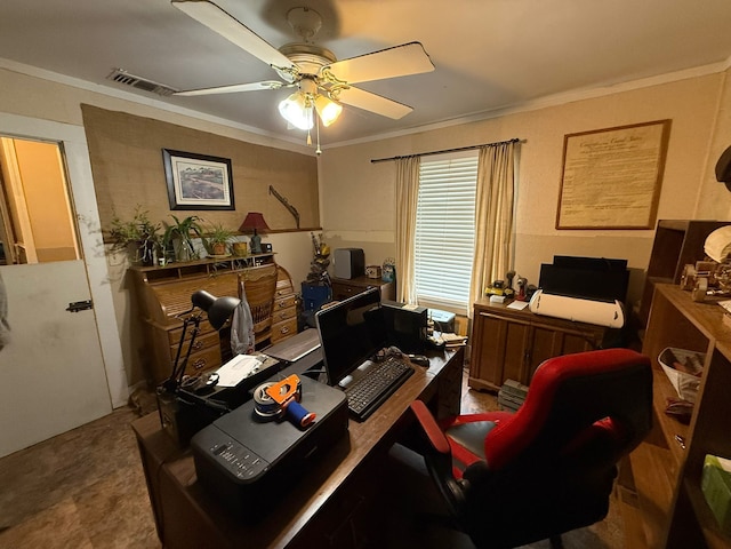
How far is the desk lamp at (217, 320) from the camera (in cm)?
105.9
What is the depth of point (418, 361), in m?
1.609
